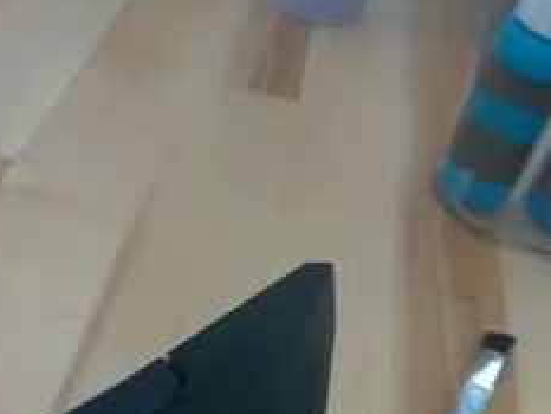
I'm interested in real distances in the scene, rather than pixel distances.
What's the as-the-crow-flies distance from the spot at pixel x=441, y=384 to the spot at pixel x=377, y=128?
The 3D distance between the spot at pixel x=441, y=384 and the spot at pixel x=377, y=128 comes to 13.4 centimeters.
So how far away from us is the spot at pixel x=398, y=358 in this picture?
In camera coordinates, the spot at pixel x=398, y=358 has a depth of 24.5 centimeters.
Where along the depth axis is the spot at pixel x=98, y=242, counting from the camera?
Measured from the camera, the spot at pixel x=98, y=242 is 25.7 centimeters away.
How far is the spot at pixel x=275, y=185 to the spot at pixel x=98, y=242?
As the crow flies, the spot at pixel x=275, y=185 to the spot at pixel x=98, y=242 is 7.0 centimeters.
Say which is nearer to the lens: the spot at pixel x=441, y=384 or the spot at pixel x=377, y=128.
When the spot at pixel x=441, y=384 and the spot at pixel x=377, y=128 are compared by distance to the camera, the closer is the spot at pixel x=441, y=384.
